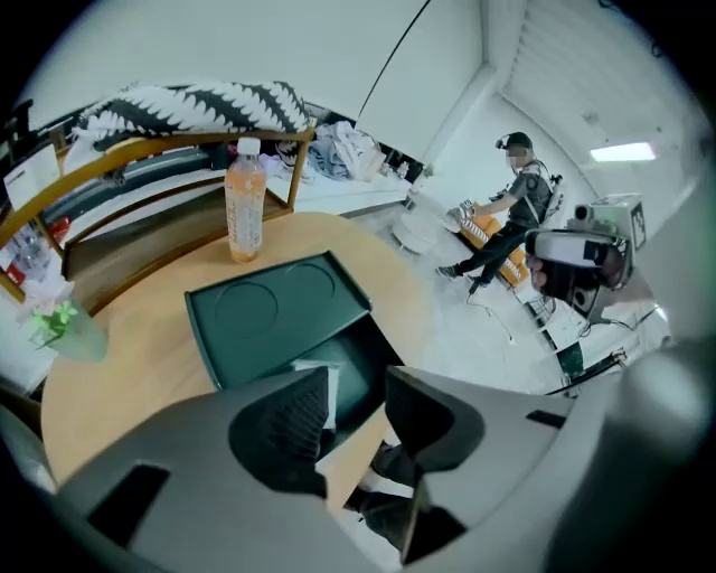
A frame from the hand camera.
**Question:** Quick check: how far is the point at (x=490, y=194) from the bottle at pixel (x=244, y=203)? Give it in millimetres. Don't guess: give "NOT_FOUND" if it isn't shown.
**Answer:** 3914 millimeters

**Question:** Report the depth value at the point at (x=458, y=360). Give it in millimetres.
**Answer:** 1039 millimeters

